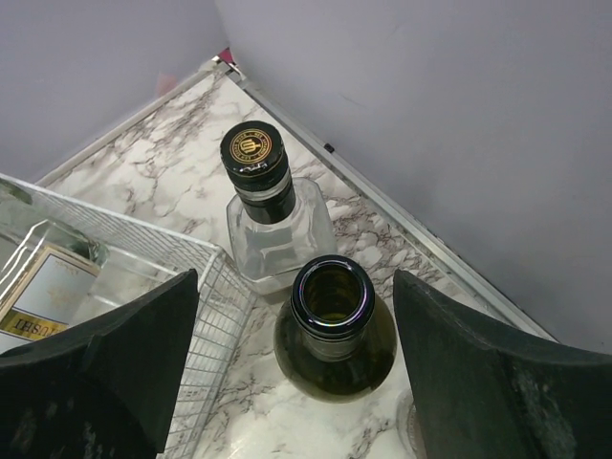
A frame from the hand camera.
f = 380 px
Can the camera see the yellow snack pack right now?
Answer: nope
Is the distance from the camera to the surface at (x=47, y=358) smaller than the distance from the camera to the surface at (x=15, y=101)?
Answer: yep
Depth to the surface at (x=480, y=318), please. [inches] No need to be exact.
Answer: 4 inches
Point to a black cap, then give the depth in inches.
Answer: (x=253, y=156), 6 inches
